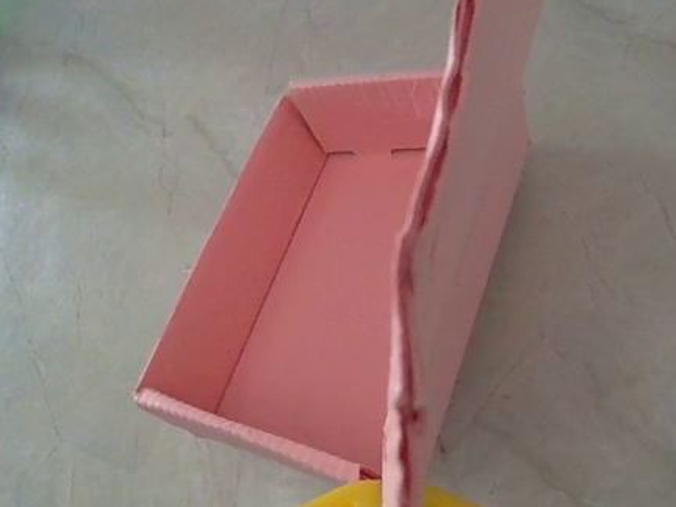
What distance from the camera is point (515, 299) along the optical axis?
24.0 cm

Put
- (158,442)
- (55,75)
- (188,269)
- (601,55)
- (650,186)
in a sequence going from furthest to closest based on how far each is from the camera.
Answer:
(55,75)
(188,269)
(158,442)
(601,55)
(650,186)

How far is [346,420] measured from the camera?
231 mm

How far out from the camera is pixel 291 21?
0.35 metres

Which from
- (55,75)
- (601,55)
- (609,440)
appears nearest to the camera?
(609,440)

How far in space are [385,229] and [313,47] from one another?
12.6 cm

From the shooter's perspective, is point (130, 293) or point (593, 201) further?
point (130, 293)

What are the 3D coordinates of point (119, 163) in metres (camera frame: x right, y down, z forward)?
(-0.125, -0.051, 0.367)

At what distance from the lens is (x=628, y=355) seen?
0.21 metres

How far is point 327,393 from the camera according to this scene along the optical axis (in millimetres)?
239

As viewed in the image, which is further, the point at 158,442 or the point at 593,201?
the point at 158,442

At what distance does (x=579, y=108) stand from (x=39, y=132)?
33.0cm

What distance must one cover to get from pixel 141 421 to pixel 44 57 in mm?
277

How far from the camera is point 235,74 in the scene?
353 millimetres

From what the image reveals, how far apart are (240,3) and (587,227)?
0.25 meters

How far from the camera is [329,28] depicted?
336 mm

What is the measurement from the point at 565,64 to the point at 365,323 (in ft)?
0.47

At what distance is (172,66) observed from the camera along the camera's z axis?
378mm

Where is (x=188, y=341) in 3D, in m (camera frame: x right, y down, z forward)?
(-0.059, 0.035, 0.247)

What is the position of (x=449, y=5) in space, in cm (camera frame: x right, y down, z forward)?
(5.6, -12.2, 30.7)

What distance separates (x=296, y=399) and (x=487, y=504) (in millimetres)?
83

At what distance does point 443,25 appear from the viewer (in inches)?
12.00
